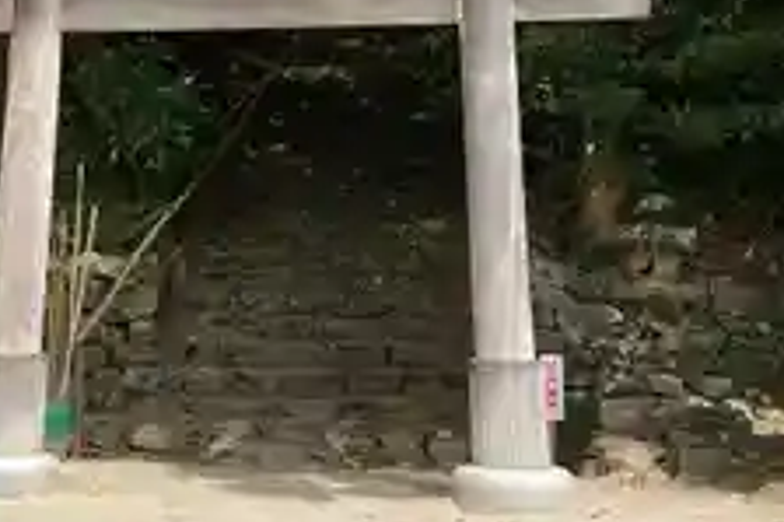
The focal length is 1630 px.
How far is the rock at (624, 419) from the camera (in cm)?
938.3
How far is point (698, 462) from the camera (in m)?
8.867
